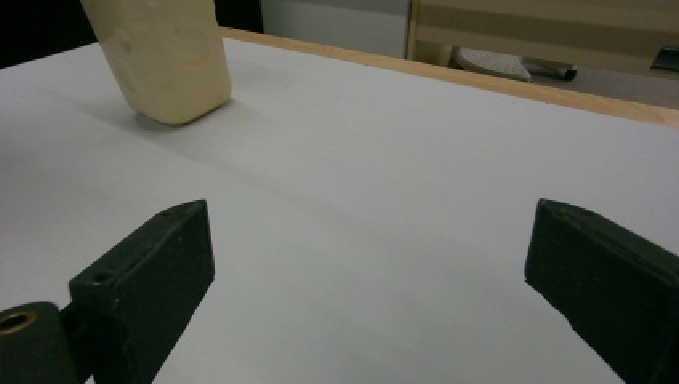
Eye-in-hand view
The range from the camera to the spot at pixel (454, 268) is 190 mm.
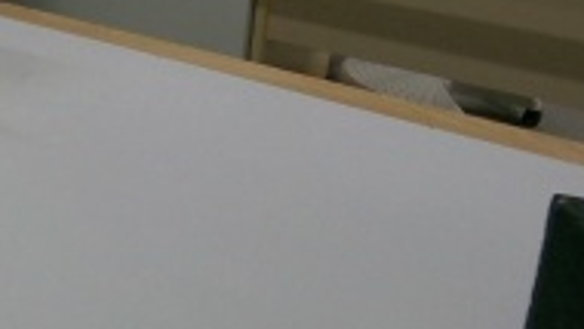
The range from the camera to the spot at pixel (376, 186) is 359 mm.
